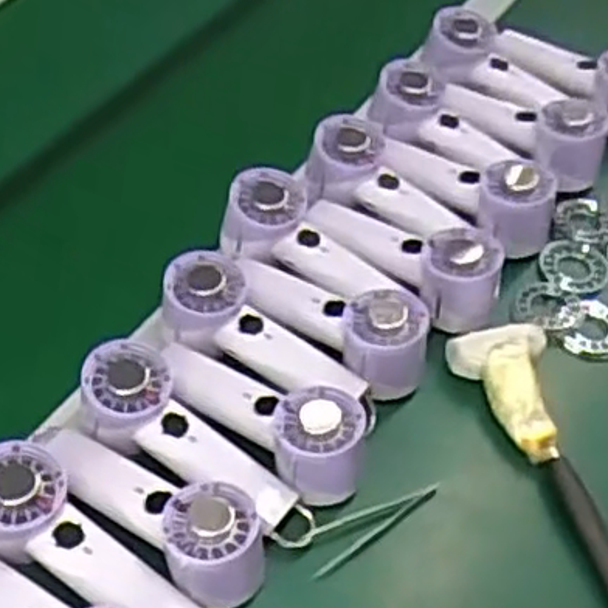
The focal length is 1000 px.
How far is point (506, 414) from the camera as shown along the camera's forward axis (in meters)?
0.788

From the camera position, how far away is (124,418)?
695 millimetres

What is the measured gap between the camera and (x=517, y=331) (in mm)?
820

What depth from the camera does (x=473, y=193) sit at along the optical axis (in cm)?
91.5

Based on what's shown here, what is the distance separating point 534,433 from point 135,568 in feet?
1.043

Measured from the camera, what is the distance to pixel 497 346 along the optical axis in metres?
0.809

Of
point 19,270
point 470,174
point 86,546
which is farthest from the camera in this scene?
point 19,270

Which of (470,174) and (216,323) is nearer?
(216,323)

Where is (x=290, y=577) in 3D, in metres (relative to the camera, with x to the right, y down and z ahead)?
(-0.009, 0.195, 0.702)

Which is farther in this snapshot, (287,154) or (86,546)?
(287,154)

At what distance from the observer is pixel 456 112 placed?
1.020m

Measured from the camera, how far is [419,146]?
3.239ft

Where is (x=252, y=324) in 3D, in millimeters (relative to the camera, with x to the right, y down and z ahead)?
(-41, 17, 784)

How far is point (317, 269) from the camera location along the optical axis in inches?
33.47

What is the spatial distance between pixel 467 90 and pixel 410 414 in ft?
1.350

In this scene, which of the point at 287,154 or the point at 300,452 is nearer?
the point at 300,452

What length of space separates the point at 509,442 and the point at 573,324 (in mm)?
153

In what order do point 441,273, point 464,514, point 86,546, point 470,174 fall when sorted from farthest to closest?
point 470,174, point 441,273, point 464,514, point 86,546

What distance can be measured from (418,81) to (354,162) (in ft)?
0.460

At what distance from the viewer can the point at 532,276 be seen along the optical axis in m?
0.926

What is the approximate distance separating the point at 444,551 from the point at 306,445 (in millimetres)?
134

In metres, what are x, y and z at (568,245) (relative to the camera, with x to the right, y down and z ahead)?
(0.246, -0.053, 0.958)

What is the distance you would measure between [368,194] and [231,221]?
0.133 m
